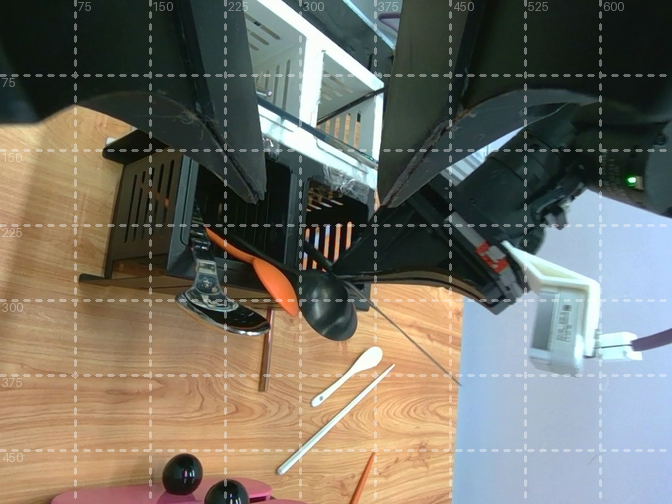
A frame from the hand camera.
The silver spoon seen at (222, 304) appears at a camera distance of 212 millimeters.
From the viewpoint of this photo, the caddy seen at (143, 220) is 303 millimeters away.
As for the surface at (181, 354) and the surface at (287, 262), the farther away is the surface at (181, 354).
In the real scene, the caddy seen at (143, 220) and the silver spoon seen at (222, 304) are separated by 128 millimeters, point to point.
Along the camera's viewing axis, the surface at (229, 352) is 431 millimeters out.
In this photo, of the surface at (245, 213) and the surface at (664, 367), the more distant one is the surface at (664, 367).
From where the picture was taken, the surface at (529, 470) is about 739 millimeters away.
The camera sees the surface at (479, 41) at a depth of 62 millimeters.
